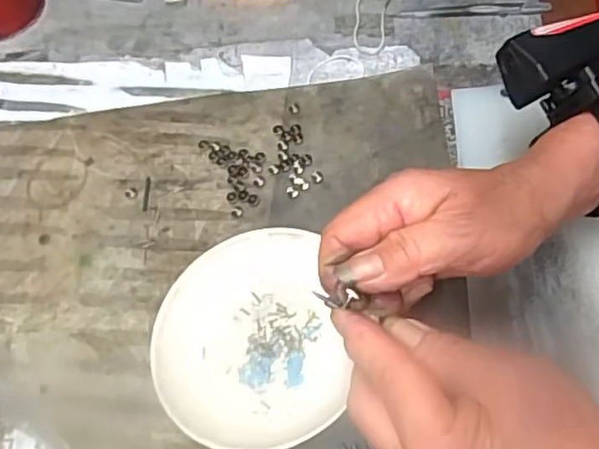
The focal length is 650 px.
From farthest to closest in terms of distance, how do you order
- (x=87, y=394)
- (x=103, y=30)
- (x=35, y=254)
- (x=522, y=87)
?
(x=103, y=30) > (x=35, y=254) > (x=87, y=394) > (x=522, y=87)

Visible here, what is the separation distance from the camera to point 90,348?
0.40 m

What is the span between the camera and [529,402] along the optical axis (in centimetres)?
22.4

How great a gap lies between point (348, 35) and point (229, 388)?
0.25m

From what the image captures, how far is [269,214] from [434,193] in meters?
0.16

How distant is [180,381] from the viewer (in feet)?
1.20

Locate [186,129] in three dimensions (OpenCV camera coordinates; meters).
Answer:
(-0.069, -0.062, 0.453)

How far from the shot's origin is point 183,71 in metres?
0.48

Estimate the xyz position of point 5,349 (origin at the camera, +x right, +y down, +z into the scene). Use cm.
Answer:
(-16.0, 7.1, 41.6)

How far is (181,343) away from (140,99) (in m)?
0.18

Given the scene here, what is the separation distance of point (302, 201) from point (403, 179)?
0.449 feet

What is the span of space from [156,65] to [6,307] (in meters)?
0.18

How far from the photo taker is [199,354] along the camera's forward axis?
372mm

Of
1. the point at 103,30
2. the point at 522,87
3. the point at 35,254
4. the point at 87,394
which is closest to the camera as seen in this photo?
the point at 522,87

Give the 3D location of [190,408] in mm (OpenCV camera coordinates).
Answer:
(-52, 95, 358)

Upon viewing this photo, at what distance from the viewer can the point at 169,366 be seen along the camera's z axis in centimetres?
36.8

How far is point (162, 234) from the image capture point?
0.43 meters

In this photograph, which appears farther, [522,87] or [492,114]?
[492,114]

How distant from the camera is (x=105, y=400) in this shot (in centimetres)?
38.8

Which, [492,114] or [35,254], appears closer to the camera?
[492,114]

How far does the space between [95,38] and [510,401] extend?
41.4 cm

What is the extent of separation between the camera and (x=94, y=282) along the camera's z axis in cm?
41.9

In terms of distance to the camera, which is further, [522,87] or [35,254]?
[35,254]
